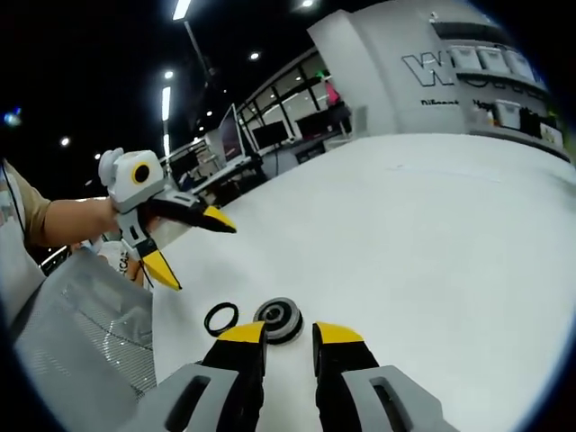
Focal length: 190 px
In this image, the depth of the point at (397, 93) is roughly 153 centimetres.
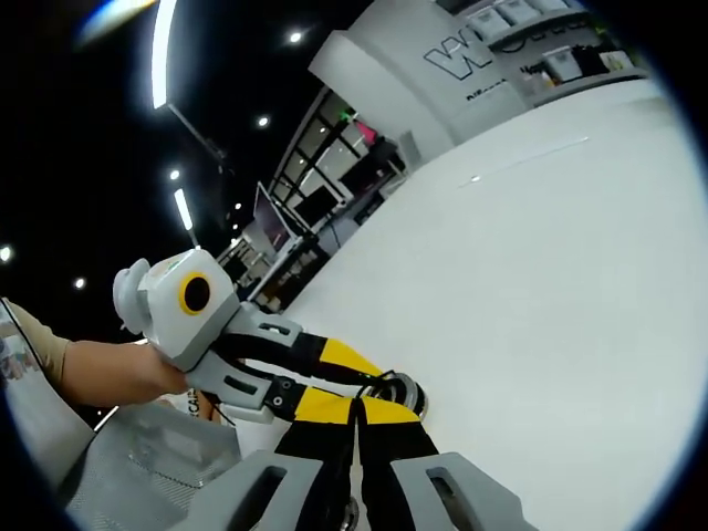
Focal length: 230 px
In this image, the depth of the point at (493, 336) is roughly 13 centimetres.
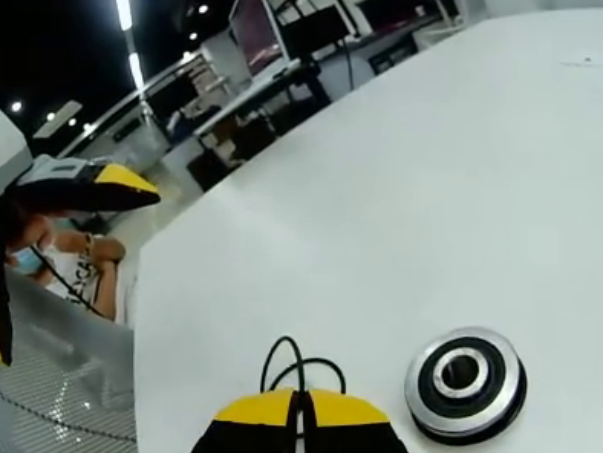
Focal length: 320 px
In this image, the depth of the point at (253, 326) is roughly 20 centimetres.
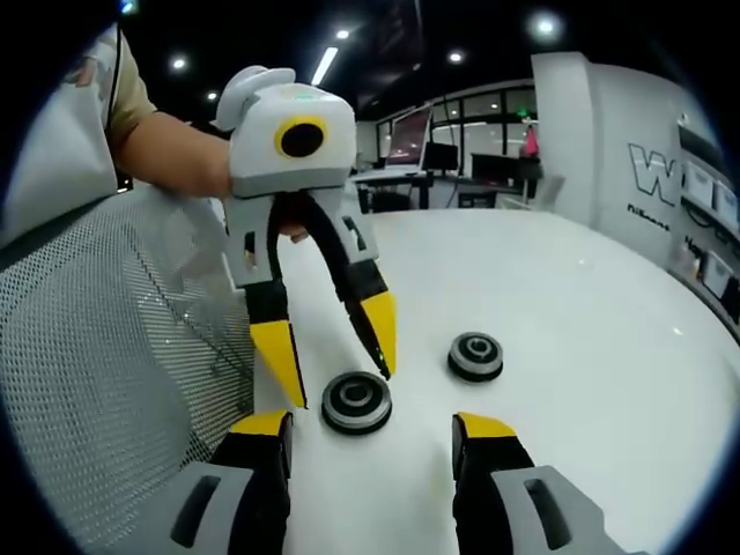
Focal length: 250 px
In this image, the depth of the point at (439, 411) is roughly 15 centimetres.
